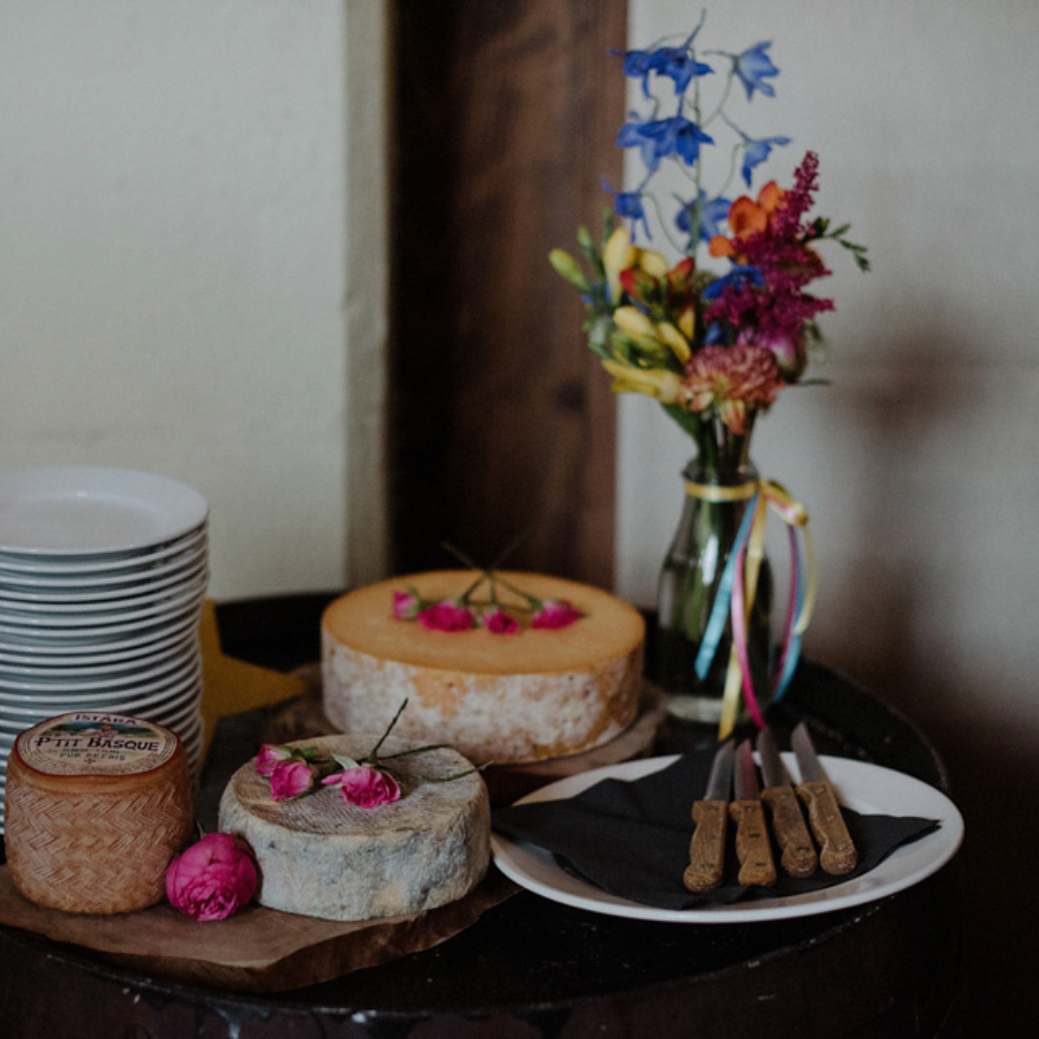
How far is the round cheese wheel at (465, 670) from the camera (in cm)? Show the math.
Edge pixels: (320, 660), (642, 674)
True size across the line of sight: about 29.5 cm
Apparent size = sqrt((642 - 320)^2 + (674 - 660)^2) = 322 px
Focal length: about 1250 px
Depth = focal length * true size / apparent size = 1250 * 29.5 / 322 = 114.5 cm
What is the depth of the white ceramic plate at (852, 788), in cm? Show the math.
Edge pixels: (492, 841), (965, 832)
True size across the line of sight: about 35.9 cm
Apparent size = sqrt((965 - 492)^2 + (841 - 832)^2) = 473 px
Depth = focal length * true size / apparent size = 1250 * 35.9 / 473 = 94.9 cm
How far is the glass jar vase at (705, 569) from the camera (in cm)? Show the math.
Edge pixels: (720, 471), (712, 724)
True size across the line of sight: about 26.0 cm
Apparent size = sqrt((720 - 712)^2 + (724 - 471)^2) = 253 px
Depth = focal length * true size / apparent size = 1250 * 26.0 / 253 = 128.5 cm
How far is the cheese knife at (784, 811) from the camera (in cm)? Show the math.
Edge pixels: (758, 733), (806, 877)
True size across the line of sight: about 12.1 cm
Apparent size = sqrt((806 - 758)^2 + (877 - 733)^2) = 152 px
Depth = focal length * true size / apparent size = 1250 * 12.1 / 152 = 99.5 cm
